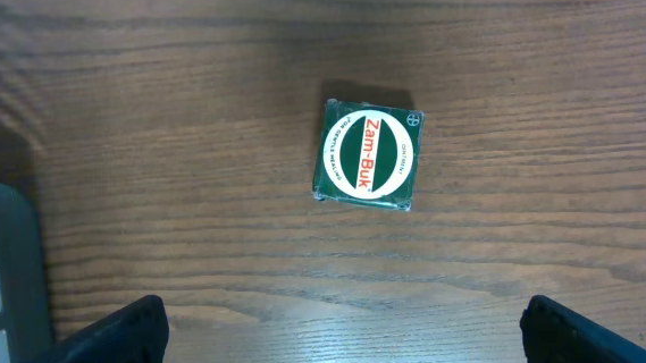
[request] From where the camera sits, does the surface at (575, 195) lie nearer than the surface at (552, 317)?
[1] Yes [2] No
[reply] 2
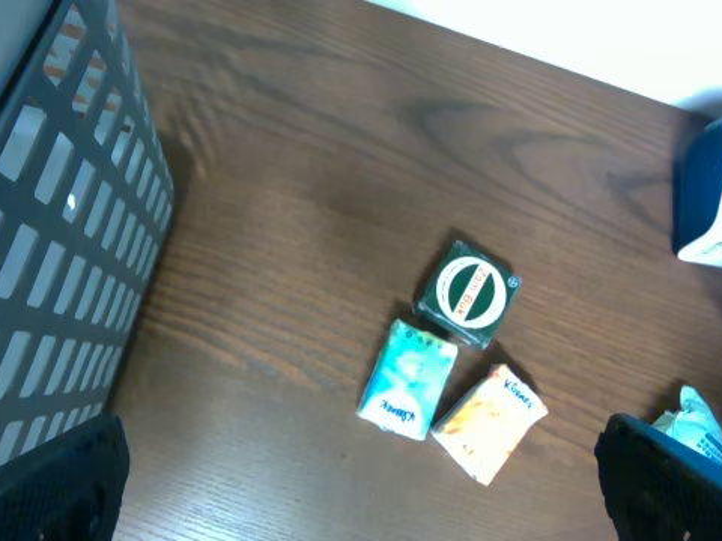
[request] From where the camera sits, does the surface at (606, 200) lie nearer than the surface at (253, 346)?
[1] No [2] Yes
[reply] 1
